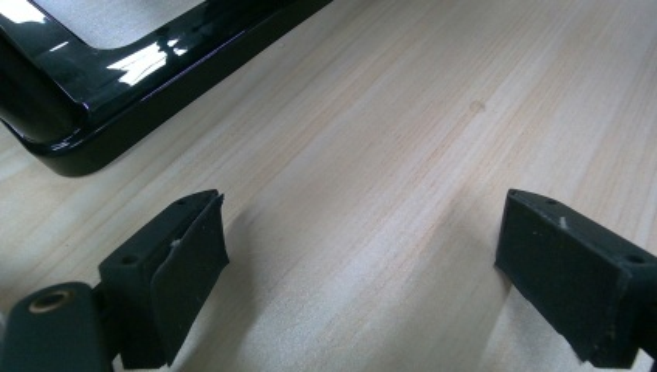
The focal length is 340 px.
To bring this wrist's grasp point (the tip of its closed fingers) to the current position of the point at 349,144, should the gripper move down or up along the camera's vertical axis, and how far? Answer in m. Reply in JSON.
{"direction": "up", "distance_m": 0.021}

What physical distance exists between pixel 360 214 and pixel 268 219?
2.9 centimetres

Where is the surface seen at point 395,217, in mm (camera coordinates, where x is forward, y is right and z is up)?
(107, 22, -10)

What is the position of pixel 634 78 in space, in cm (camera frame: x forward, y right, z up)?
(13.7, 12.7, 4.4)

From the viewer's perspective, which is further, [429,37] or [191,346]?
[429,37]

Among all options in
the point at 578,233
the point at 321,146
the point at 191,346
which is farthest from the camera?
the point at 321,146

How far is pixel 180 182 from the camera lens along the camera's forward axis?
0.113 m

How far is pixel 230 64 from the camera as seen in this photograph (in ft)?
0.440

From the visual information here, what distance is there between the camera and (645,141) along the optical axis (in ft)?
0.400

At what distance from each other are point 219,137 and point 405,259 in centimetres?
7.7

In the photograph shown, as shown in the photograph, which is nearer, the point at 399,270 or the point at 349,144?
the point at 399,270

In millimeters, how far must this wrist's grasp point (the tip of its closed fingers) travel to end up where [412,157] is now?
26

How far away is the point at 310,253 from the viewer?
10.2 cm

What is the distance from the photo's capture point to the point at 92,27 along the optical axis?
141mm

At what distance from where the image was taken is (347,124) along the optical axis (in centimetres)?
12.5

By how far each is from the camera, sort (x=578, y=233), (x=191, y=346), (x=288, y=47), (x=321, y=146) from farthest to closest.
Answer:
(x=288, y=47), (x=321, y=146), (x=191, y=346), (x=578, y=233)

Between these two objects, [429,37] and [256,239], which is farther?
[429,37]

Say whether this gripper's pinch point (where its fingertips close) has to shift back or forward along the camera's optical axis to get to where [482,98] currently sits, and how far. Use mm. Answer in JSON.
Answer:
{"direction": "forward", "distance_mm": 19}

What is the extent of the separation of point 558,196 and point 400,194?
53mm

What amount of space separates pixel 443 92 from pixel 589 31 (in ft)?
0.269

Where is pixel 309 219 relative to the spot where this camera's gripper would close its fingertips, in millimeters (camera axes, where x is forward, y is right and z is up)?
(-5, -16, -4)

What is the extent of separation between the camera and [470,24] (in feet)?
0.500

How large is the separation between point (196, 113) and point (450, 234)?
0.100 meters

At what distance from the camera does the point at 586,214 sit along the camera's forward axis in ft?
0.353

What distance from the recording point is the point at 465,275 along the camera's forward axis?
3.88 inches

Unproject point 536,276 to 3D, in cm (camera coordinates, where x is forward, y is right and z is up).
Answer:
(7.1, 4.5, -2.0)
